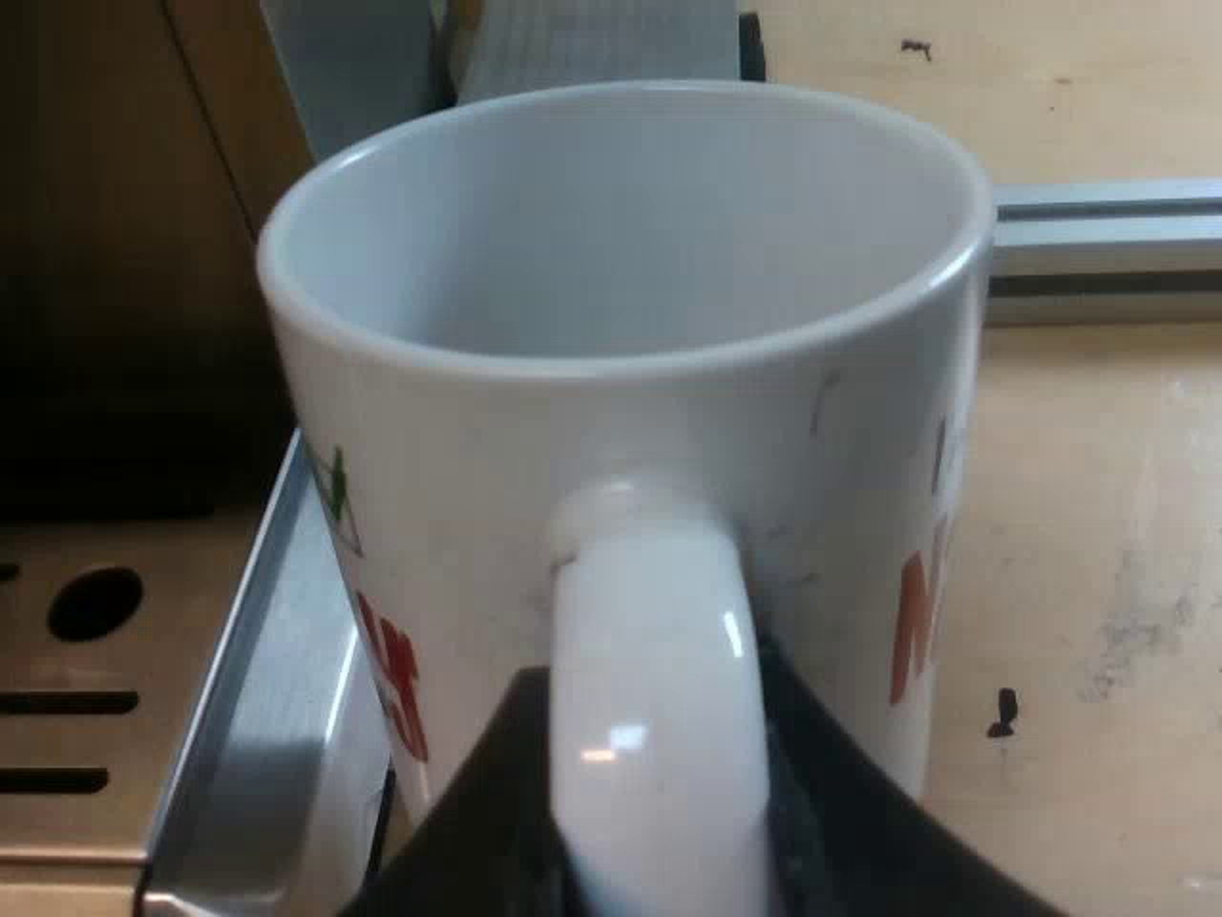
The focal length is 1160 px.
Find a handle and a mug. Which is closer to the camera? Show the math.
Handle: pixel (659, 753), depth ~ 8.6 cm
Mug: pixel (625, 342), depth ~ 17.6 cm
Depths: 8.6 < 17.6
Closer to the camera: handle
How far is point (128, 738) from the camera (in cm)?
21.2
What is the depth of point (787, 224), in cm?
16.0
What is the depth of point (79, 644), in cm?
22.9
